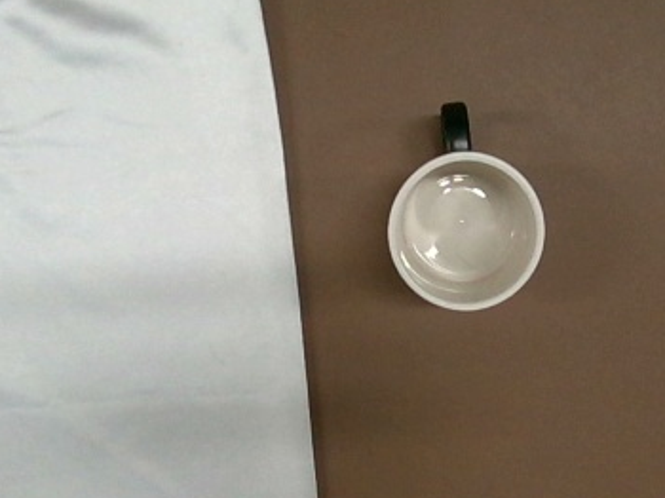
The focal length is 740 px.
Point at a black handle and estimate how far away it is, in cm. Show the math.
Pixel: (453, 114)
Opposite edges: (456, 103), (456, 151)
Span in pixels = 151 - 103 = 48 px
True span: about 2.9 cm
Depth = focal length * true span / span in pixels = 740 * 2.9 / 48 = 44.7 cm
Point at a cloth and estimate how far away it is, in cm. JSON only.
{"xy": [65, 436], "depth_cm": 56.4}
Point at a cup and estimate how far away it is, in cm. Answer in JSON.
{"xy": [466, 219], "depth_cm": 52.1}
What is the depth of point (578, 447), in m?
0.561
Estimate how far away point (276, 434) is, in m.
0.561
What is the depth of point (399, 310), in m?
0.541
